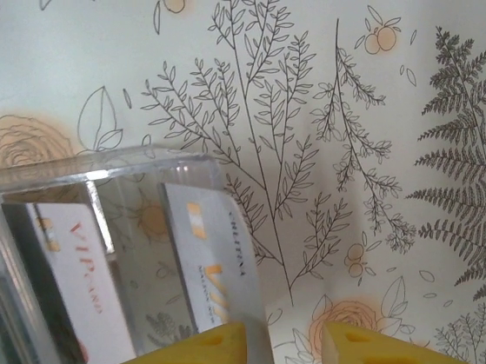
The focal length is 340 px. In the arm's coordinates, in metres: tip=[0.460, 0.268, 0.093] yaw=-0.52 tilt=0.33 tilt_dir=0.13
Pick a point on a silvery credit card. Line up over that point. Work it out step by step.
Silvery credit card: pixel (209, 261)
Going straight down, the gripper lands at: (240, 247)
Offset right in the image ≈ -0.018 m
Offset up in the image ≈ 0.018 m (measured parallel to the ground, though from here the point appears below the landing spot)
Image right, in the arm's axes = (cos(yaw), sin(yaw)) = (cos(-0.52), sin(-0.52)) = (0.868, -0.497)
Image up, in the arm's axes = (-sin(yaw), cos(yaw)) = (0.497, 0.868)
Move = offset right × image right + offset up × image up = -0.018 × (0.868, -0.497) + 0.018 × (0.497, 0.868) = (-0.007, 0.025) m
Target = tip + move = (0.460, 0.268) + (-0.007, 0.025) = (0.453, 0.293) m
Distance to move = √((-0.007)² + 0.025²) = 0.026 m
Already lined up (within 0.02 m)? 0.026 ≥ 0.02, so no
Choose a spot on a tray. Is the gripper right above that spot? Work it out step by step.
Tray: pixel (104, 169)
Going straight down, the gripper lands at: (240, 247)
Offset right in the image ≈ -0.049 m
Offset up in the image ≈ 0.043 m
Image right, in the arm's axes = (cos(yaw), sin(yaw)) = (cos(-0.52), sin(-0.52)) = (0.868, -0.497)
Image up, in the arm's axes = (-sin(yaw), cos(yaw)) = (0.497, 0.868)
Move = offset right × image right + offset up × image up = -0.049 × (0.868, -0.497) + 0.043 × (0.497, 0.868) = (-0.021, 0.062) m
Target = tip + move = (0.460, 0.268) + (-0.021, 0.062) = (0.439, 0.330) m
Distance to move = √((-0.021)² + 0.062²) = 0.065 m
Lined up (within 0.02 m)? 0.065 ≥ 0.02, so no
